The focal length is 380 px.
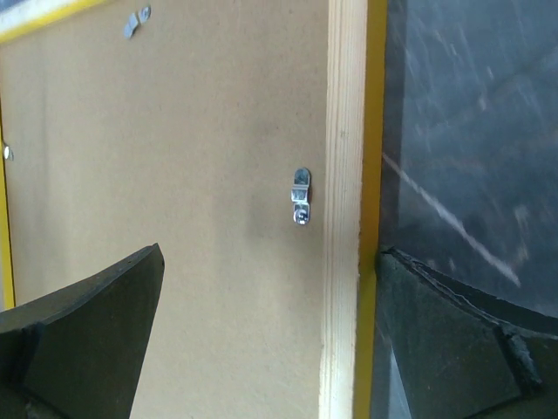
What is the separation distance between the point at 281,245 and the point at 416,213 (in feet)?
0.205

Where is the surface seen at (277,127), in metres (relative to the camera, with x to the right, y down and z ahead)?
(-0.001, -0.037, 0.172)

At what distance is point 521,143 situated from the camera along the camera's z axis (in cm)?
12.5

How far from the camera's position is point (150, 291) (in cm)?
13.2

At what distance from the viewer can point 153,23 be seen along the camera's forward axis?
0.687ft

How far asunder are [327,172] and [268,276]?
59mm

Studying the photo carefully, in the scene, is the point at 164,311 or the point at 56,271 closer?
the point at 164,311

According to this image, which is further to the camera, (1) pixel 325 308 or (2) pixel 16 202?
(2) pixel 16 202

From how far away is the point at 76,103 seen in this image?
0.258m

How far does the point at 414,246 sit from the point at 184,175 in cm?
12.6

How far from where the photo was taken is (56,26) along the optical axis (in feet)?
0.865

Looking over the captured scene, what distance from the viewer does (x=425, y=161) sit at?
141 mm

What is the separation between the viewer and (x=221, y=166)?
7.59 inches

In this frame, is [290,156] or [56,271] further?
[56,271]

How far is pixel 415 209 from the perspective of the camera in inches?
5.71

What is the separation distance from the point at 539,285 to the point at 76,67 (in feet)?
0.941

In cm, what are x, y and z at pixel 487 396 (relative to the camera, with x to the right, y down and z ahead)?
(4.1, 3.7, 7.4)

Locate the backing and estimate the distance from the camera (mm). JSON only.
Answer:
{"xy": [166, 131], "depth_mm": 212}
